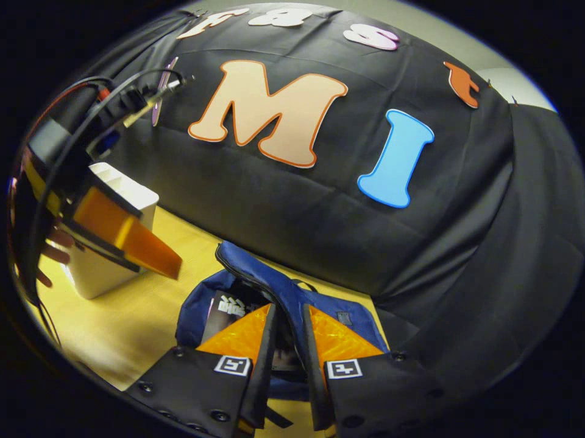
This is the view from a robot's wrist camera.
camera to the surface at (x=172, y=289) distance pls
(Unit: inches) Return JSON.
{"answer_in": 13.6}
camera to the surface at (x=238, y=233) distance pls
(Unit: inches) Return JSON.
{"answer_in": 23.0}
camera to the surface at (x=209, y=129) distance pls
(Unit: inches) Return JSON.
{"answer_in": 17.6}
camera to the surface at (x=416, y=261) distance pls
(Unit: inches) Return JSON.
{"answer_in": 19.6}
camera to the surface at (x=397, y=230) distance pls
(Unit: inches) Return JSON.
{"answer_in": 19.0}
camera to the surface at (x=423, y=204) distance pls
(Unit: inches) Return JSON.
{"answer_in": 17.8}
